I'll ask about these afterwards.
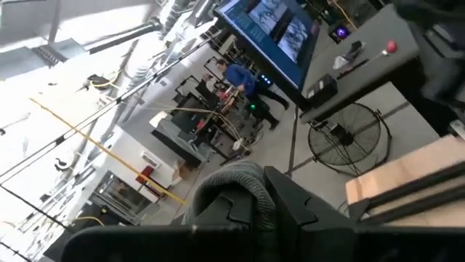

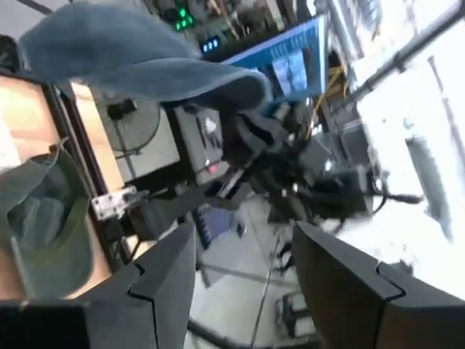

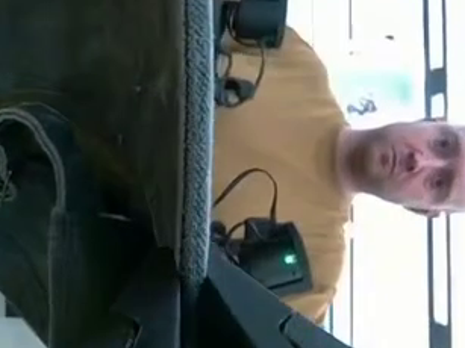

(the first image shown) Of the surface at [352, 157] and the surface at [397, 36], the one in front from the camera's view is the surface at [397, 36].
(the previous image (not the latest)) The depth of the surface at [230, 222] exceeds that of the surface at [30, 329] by 1.38 meters.
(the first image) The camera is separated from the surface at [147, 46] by 4.57 meters.
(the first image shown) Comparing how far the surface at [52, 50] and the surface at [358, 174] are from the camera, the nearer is the surface at [358, 174].
